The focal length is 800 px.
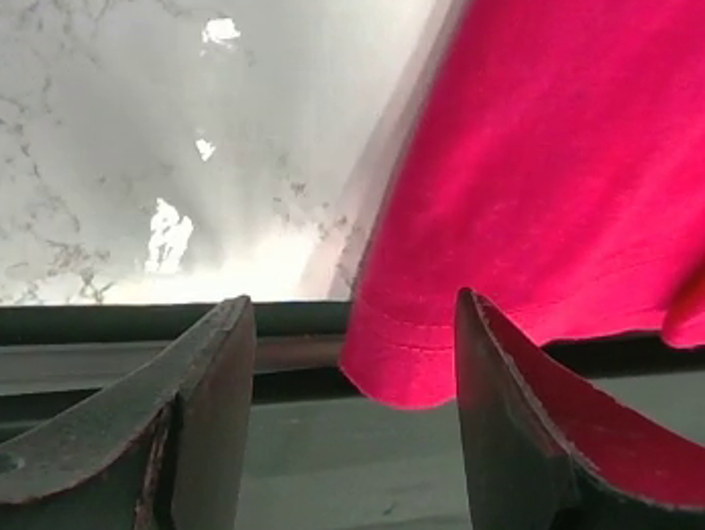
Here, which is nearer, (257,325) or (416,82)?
(416,82)

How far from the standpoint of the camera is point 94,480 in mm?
70

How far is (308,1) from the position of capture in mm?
120

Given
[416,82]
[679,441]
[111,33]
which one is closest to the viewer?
[679,441]

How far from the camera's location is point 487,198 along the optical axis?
15.6cm

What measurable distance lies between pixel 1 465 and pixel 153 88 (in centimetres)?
6.7

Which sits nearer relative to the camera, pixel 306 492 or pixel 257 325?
pixel 257 325

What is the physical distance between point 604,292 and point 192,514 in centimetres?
12.9

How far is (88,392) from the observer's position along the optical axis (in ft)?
0.582

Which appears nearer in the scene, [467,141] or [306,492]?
[467,141]

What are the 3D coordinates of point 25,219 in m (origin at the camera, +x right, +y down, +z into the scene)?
(-0.055, -0.008, 0.135)

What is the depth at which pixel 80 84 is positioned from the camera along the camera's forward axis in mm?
119

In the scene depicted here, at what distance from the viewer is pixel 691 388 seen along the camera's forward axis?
0.271m

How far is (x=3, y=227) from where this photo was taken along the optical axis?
135mm

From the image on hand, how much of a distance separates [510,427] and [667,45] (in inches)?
3.27

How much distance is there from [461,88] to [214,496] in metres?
0.077

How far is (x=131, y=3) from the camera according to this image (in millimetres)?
112

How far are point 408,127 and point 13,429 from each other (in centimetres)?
10.6

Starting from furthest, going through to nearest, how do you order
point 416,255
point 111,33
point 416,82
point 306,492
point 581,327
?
point 306,492
point 581,327
point 416,255
point 416,82
point 111,33

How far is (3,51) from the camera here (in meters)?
0.111

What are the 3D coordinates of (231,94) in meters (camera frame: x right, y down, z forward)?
(-0.020, -0.028, 0.129)

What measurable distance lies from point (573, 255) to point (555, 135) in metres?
0.034

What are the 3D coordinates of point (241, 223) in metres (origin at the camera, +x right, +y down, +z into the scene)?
(-0.021, -0.008, 0.151)
